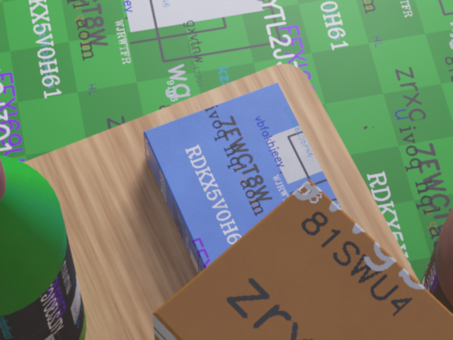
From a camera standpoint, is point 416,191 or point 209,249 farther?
point 416,191

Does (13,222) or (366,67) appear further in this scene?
(366,67)

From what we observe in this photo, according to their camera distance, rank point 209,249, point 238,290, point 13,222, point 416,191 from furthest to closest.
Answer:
point 416,191, point 209,249, point 13,222, point 238,290

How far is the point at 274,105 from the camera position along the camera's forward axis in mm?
667

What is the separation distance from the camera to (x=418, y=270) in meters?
0.659

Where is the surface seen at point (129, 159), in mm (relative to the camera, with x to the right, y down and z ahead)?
(-49, -6, 684)

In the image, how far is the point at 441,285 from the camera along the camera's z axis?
0.558 meters

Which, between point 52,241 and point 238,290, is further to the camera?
point 52,241

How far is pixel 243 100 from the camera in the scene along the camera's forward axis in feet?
2.193

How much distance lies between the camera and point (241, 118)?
2.178 ft

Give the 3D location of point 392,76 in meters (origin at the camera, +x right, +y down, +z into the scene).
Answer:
(0.087, -0.049, 0.707)

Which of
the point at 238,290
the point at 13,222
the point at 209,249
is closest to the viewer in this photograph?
the point at 238,290

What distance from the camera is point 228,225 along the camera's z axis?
0.638 meters

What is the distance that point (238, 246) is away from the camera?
336mm

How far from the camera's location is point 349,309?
0.329 metres

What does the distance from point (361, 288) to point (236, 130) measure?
334mm

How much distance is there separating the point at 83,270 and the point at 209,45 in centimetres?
14.2

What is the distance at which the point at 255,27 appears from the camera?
2.361 ft

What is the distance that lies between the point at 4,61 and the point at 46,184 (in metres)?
0.184

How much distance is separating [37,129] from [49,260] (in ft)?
0.570

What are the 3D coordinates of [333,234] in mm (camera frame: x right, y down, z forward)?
(27, 16, 338)

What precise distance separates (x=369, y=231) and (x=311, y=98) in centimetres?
8.0
